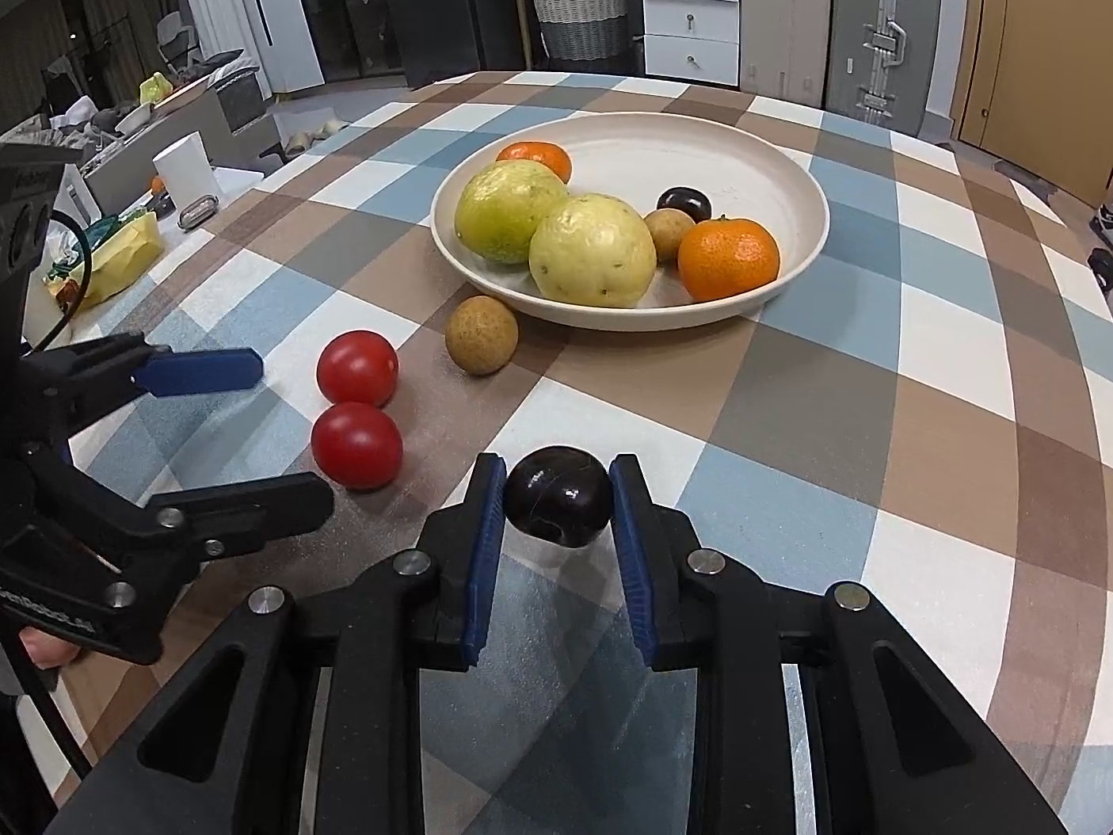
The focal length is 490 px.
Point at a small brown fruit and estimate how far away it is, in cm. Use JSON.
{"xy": [669, 234], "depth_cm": 19.2}
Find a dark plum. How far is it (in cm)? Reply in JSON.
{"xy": [558, 495], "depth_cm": 10.9}
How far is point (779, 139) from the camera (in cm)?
30.8
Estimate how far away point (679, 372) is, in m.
0.176
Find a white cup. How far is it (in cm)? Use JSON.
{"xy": [184, 174], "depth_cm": 53.9}
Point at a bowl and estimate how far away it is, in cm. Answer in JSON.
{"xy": [787, 178], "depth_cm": 23.0}
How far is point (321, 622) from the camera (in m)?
0.067
